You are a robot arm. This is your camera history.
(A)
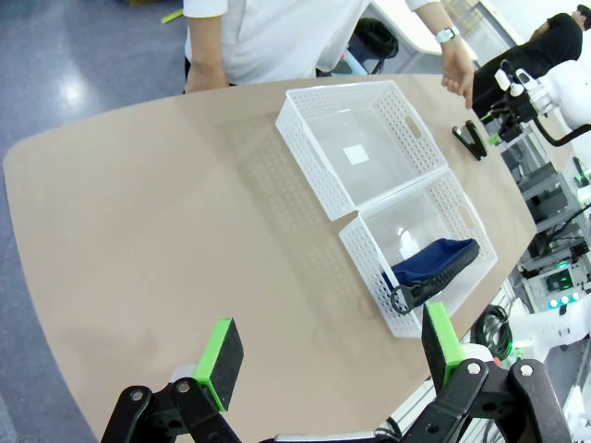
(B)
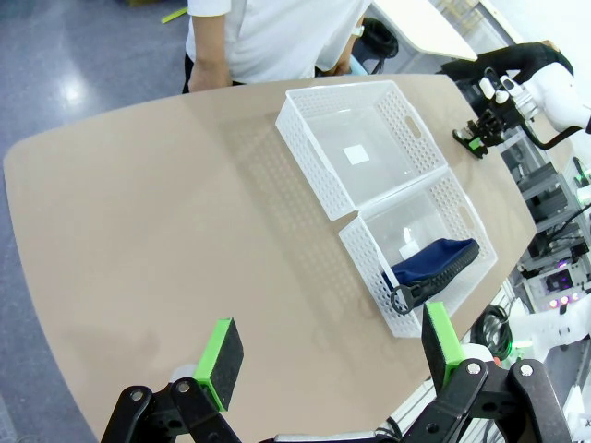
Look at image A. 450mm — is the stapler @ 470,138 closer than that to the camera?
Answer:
No
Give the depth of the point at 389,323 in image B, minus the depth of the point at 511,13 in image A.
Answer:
-2066mm
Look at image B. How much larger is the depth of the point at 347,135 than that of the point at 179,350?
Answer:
253mm
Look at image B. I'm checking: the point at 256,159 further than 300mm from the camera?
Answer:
Yes
